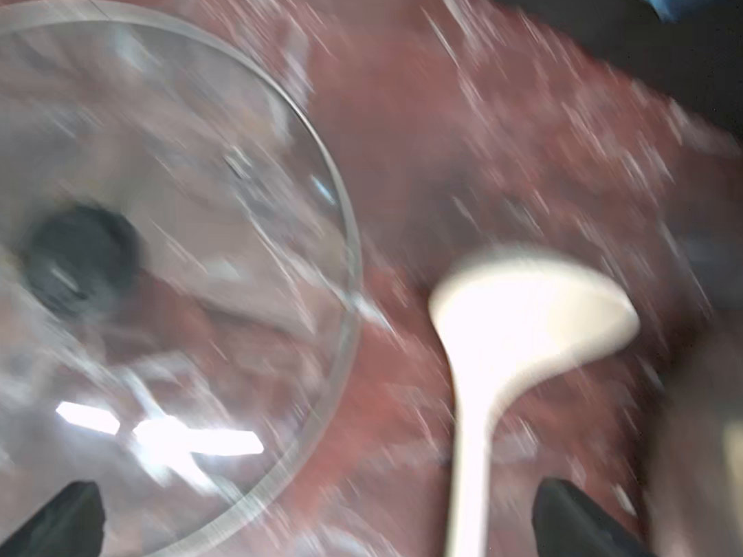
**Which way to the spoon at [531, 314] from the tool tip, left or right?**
right

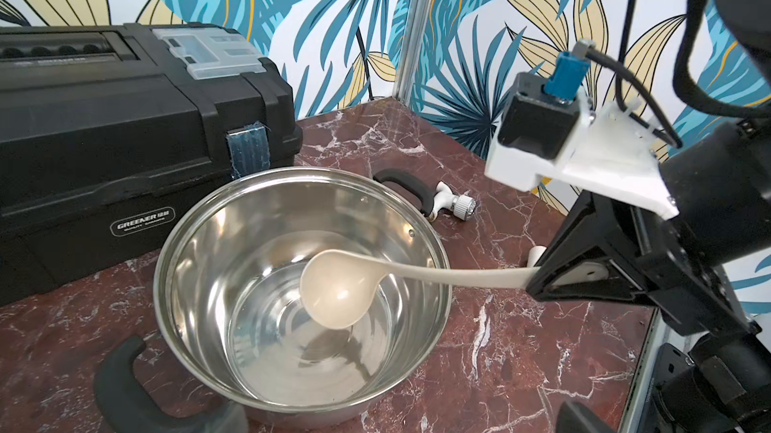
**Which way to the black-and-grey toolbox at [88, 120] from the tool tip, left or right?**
left

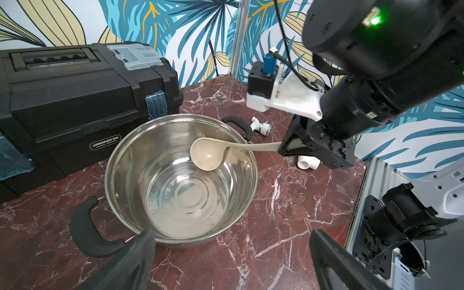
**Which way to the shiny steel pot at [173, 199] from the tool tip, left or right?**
left

